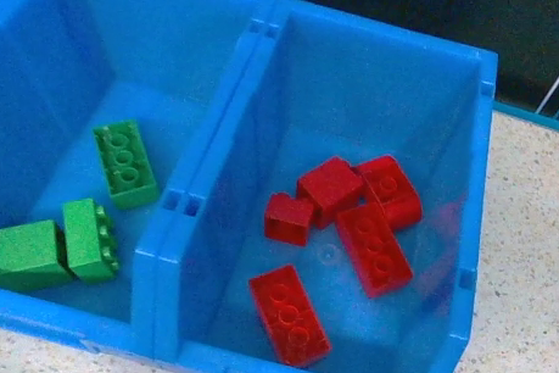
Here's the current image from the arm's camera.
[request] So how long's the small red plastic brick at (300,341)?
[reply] 2.6in
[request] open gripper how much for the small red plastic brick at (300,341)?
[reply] 1.2in
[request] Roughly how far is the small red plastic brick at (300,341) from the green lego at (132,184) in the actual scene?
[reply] 6.5in
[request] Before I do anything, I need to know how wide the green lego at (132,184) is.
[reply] 1.2in
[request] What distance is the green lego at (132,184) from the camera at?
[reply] 13.2in
